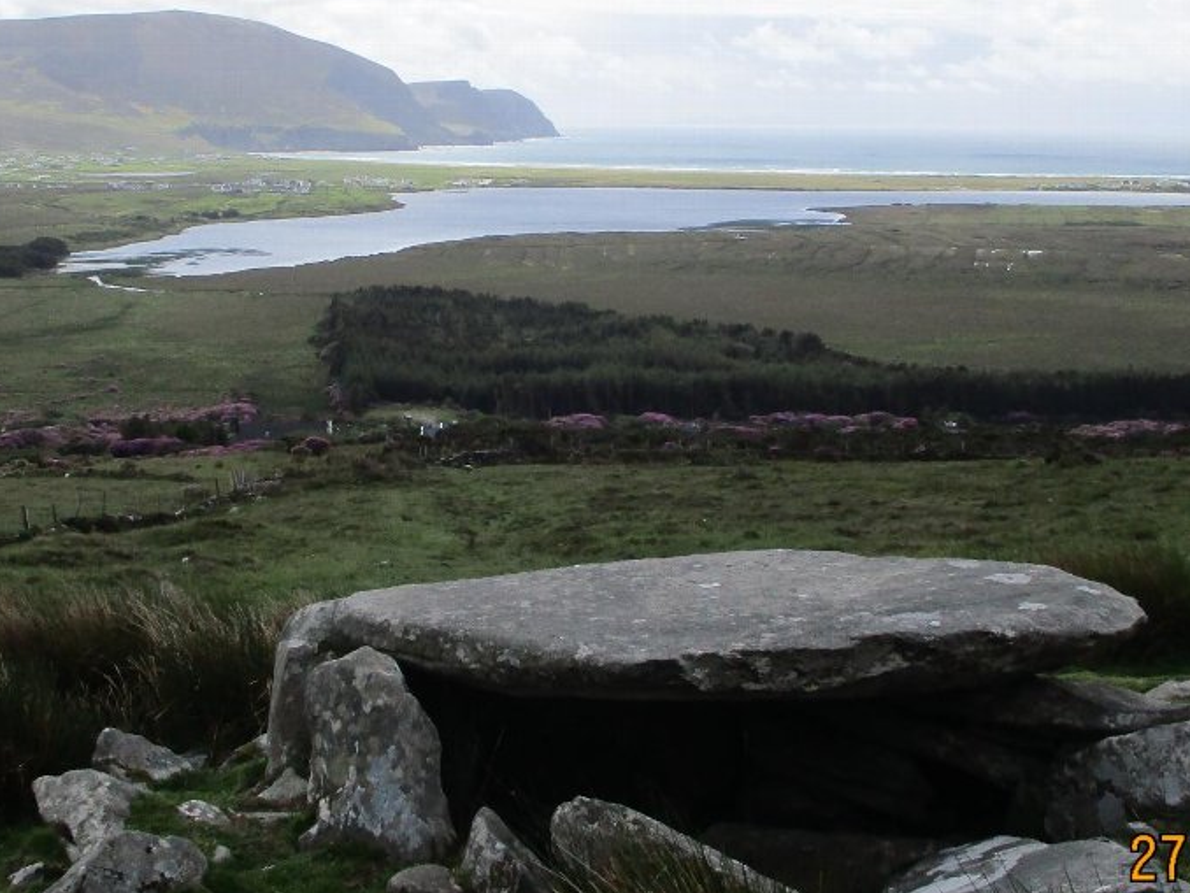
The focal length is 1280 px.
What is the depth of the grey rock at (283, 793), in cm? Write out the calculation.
Endpoints: (253, 800), (312, 800)
Actual size ≈ 31.5 cm
Size in the image = 312 - 253 = 59 px
Distance = focal length × actual size / size in the image = 1280 × 31.5 / 59 = 683.4 cm
